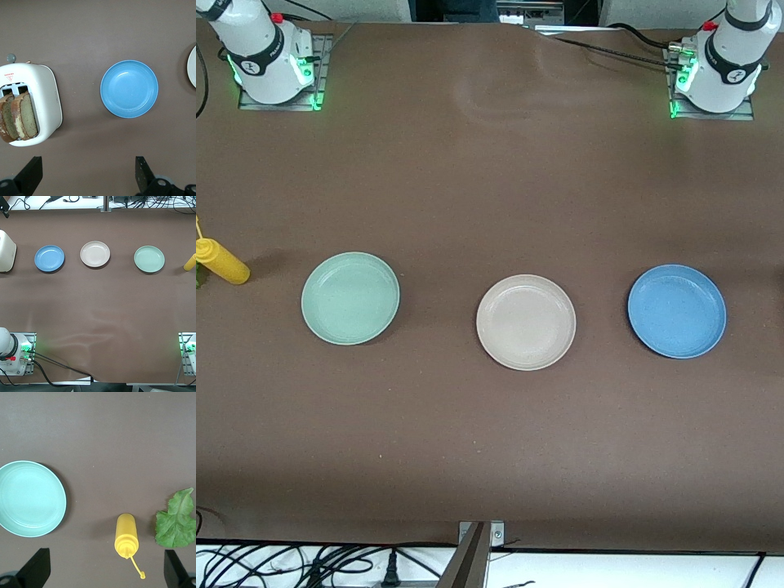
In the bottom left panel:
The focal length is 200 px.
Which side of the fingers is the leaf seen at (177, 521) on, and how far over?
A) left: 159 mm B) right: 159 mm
B
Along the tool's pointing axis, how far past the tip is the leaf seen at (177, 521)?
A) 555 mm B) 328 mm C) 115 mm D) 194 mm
B
